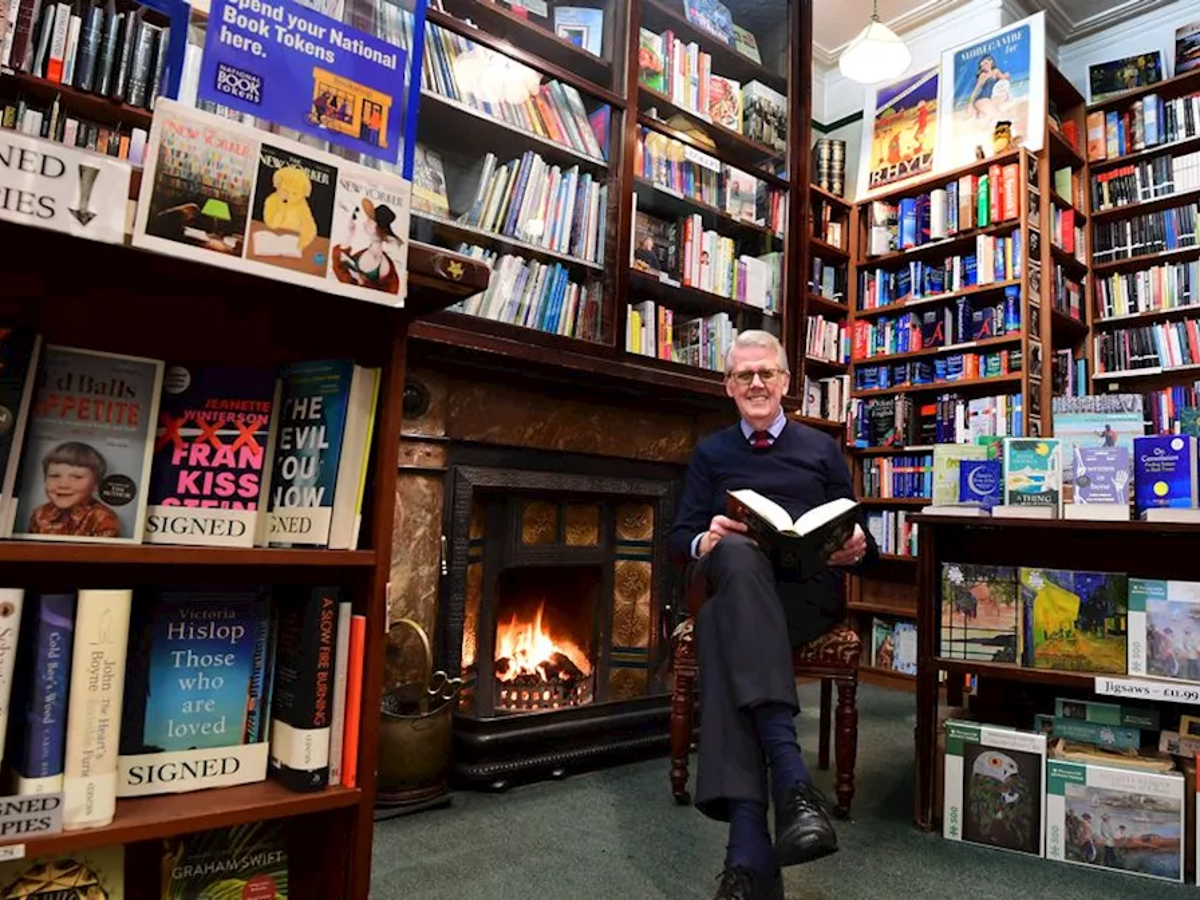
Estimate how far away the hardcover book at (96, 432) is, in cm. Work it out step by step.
Opposite edges: (100, 351), (76, 541)
Physical span ≈ 23.1 cm
Span in the image = √((100 − 76)² + (541 − 351)²) = 192 px
Focal length ≈ 780 px
Distance from the camera = focal length × physical span / span in the image = 780 × 23.1 / 192 = 93.8 cm
